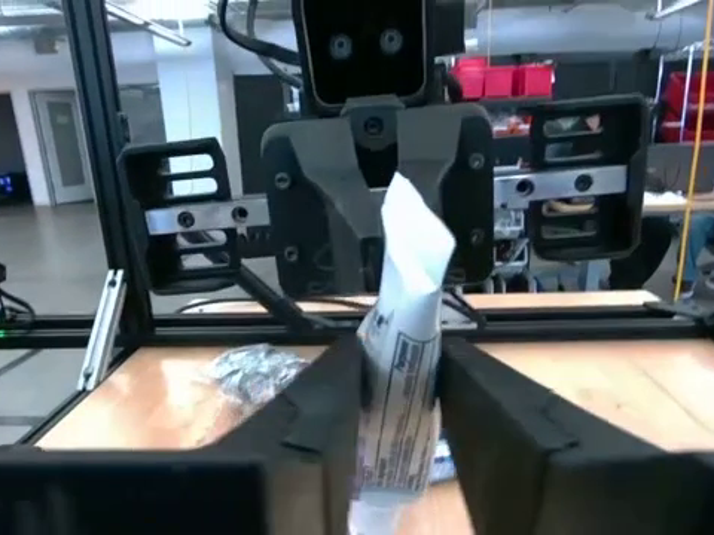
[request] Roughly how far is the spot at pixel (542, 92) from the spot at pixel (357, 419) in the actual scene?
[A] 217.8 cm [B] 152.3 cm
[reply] [A]
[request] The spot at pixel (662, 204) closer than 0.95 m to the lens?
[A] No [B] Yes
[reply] [A]
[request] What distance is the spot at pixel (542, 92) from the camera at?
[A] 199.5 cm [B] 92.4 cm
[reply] [A]
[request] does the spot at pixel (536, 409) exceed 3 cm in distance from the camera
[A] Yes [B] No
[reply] [A]
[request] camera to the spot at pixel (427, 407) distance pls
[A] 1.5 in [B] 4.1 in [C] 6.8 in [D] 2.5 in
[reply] [B]
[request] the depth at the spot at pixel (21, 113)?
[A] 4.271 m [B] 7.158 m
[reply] [A]
